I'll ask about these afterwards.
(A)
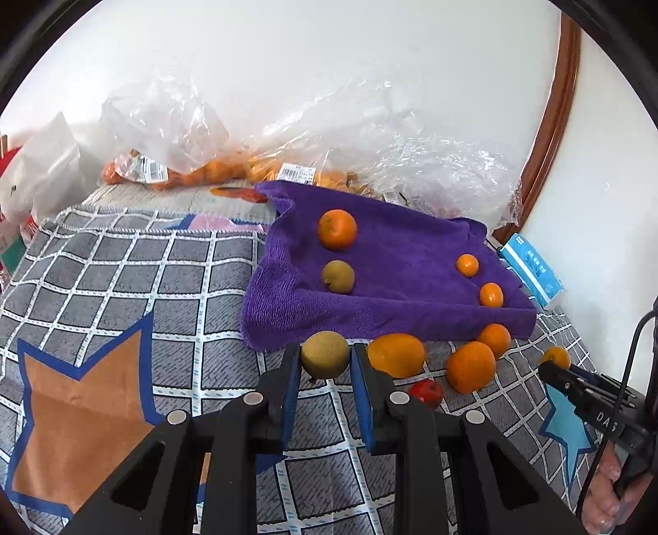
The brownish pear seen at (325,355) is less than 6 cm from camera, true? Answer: no
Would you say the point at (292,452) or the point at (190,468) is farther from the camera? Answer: the point at (292,452)
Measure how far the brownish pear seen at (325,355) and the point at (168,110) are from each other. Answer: 27.5 cm
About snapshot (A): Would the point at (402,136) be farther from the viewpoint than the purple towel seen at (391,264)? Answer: yes
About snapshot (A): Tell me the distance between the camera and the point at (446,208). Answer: 39.9 cm
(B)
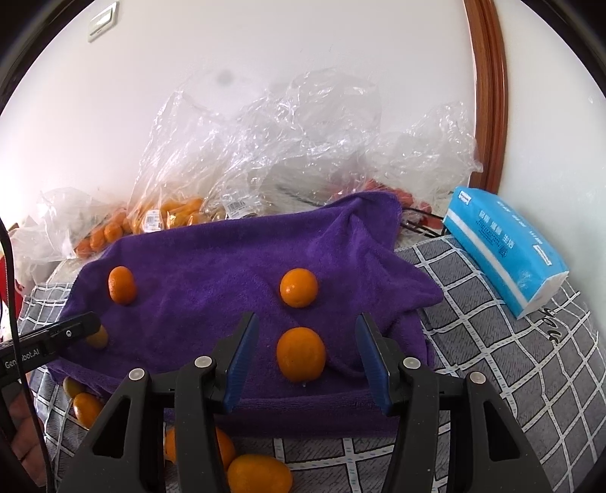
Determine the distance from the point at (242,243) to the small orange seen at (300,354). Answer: 16.6 cm
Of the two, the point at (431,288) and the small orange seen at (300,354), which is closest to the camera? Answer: the small orange seen at (300,354)
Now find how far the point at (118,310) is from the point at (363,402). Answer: 25.4 cm
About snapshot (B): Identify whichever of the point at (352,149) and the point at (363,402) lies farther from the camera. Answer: the point at (352,149)
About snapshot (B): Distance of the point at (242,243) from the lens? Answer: 26.2 cm
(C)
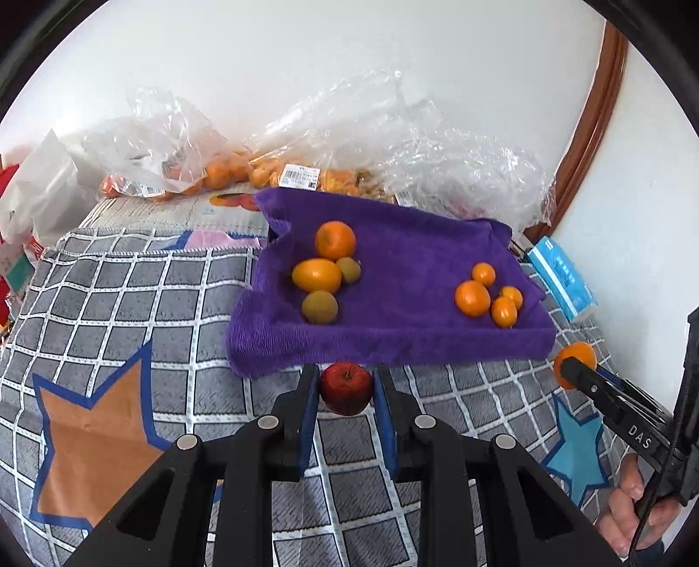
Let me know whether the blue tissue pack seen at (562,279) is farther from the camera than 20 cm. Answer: yes
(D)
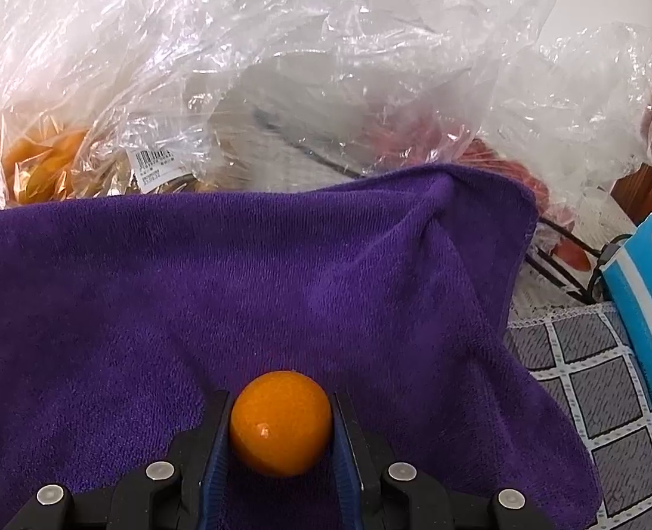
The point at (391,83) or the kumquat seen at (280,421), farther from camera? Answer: the point at (391,83)
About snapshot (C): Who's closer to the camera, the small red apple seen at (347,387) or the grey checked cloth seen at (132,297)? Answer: the small red apple
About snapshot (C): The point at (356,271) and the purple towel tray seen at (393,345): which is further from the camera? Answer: the point at (356,271)
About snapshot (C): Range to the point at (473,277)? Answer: 31.3 cm
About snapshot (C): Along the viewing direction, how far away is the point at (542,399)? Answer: 22.0 cm
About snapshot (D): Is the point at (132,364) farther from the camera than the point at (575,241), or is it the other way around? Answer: the point at (575,241)
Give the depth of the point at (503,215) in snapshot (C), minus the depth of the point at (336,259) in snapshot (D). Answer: 29.5 cm
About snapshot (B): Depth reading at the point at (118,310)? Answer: 19.0 cm
